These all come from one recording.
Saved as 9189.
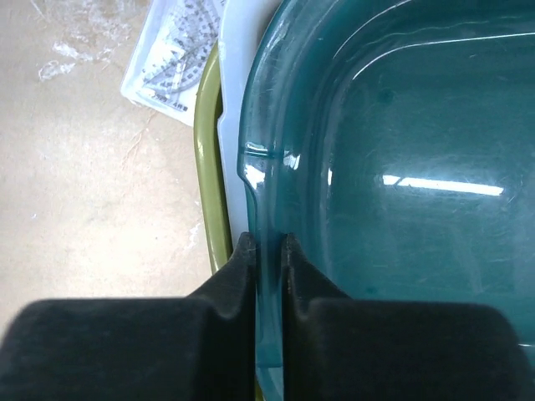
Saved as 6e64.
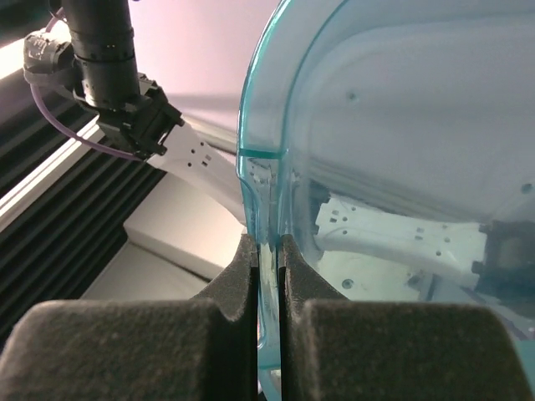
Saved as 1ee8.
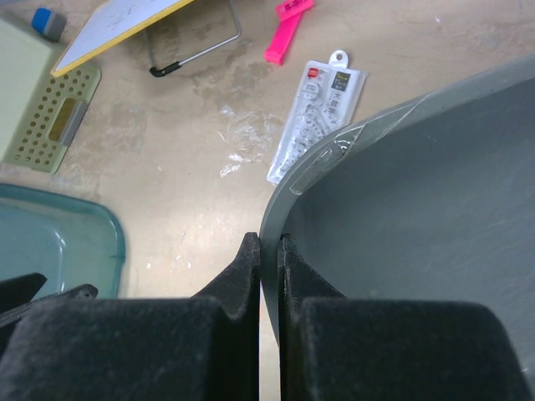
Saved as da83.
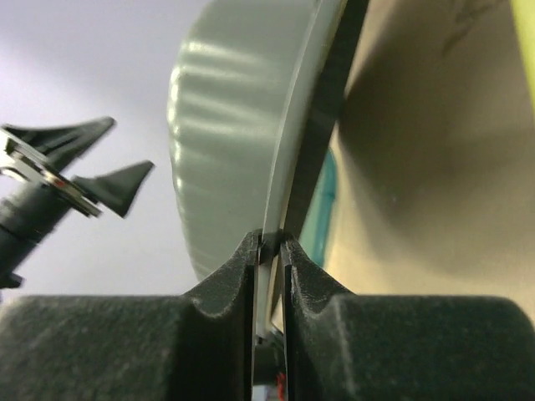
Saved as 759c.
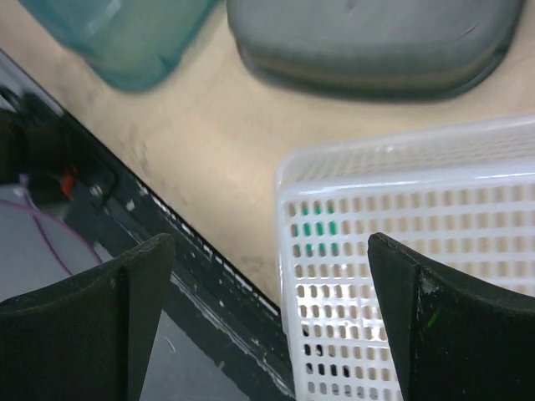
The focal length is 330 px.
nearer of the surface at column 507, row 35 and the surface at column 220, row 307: the surface at column 507, row 35
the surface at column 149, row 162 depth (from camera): 410 mm
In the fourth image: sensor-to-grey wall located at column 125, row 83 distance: 729 mm
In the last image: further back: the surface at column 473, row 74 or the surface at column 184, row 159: the surface at column 184, row 159
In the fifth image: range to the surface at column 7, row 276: 533 mm
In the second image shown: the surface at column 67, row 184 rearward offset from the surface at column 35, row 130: 481 mm
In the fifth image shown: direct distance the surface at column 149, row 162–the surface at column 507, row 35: 387 mm
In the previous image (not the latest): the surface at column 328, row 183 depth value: 460 mm
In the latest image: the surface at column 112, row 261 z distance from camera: 108 mm
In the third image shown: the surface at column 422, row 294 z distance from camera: 204 mm
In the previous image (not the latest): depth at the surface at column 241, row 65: 142 mm
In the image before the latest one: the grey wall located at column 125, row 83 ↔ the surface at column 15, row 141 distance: 438 mm
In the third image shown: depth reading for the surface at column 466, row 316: 34 mm
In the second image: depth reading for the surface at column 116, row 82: 339 mm
